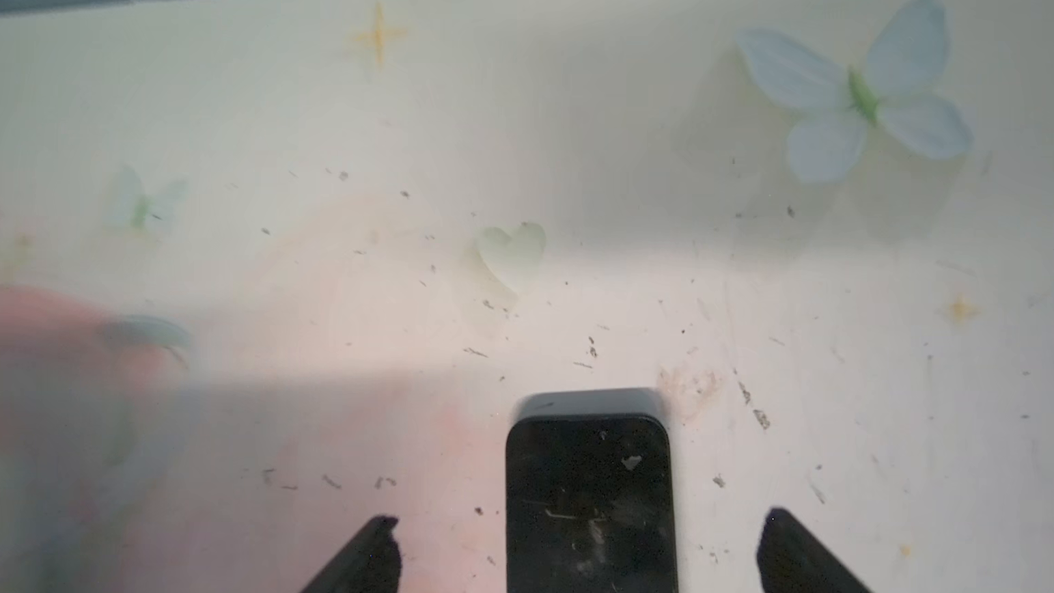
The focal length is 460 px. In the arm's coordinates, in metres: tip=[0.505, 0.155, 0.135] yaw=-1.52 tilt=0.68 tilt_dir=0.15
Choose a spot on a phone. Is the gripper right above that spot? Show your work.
Phone: pixel (590, 503)
Where the gripper would land: (585, 453)
Offset right in the picture ≈ 0.001 m
Offset up in the picture ≈ -0.019 m
Picture right, in the arm's axes = (cos(yaw), sin(yaw)) = (cos(-1.52), sin(-1.52)) = (0.051, -0.999)
Picture up, in the arm's axes = (-sin(yaw), cos(yaw)) = (0.999, 0.051)
Move = offset right × picture right + offset up × picture up = 0.001 × (0.051, -0.999) + (-0.019) × (0.999, 0.051) = (-0.019, -0.002) m
Target = tip + move = (0.505, 0.155) + (-0.019, -0.002) = (0.486, 0.153) m
Distance to move = √((-0.019)² + (-0.002)²) = 0.019 m
Lined up (within 0.02 m)? 0.019 < 0.02, so yes
